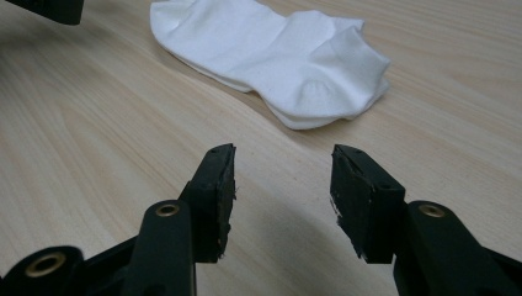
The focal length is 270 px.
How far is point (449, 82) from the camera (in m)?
0.171
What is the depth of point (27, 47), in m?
0.226
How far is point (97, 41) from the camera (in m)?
0.223
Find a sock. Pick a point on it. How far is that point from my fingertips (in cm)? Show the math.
Where the fingertips would meet: pixel (281, 163), depth ≈ 11.2 cm
Sock: pixel (299, 58), depth ≈ 17.5 cm
Forward = object depth − fingertip depth = 17.5 − 11.2 = 6.3 cm
Right of the fingertips ≈ 1.7 cm
Down from the fingertips ≈ -6.5 cm
Straight-line distance = √(forward² + right² + down²) = √(6.3² + 1.7² + (-6.5)²) = 9.2 cm
